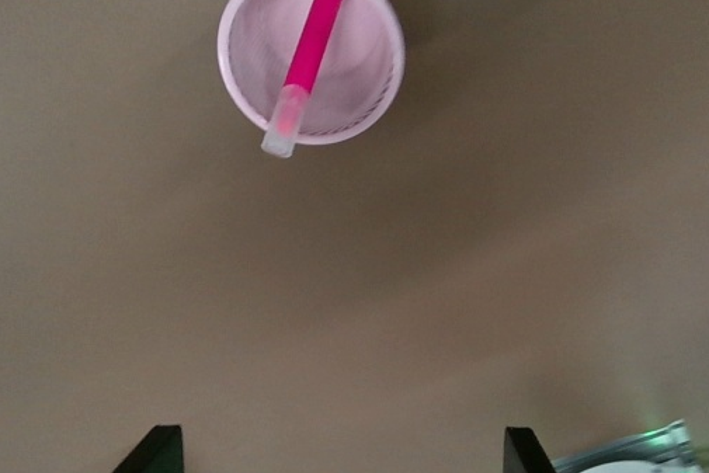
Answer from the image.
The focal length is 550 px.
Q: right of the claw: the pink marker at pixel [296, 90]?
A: no
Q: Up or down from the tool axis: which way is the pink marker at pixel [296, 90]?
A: up
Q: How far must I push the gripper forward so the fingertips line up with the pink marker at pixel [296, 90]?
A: 13.4 cm
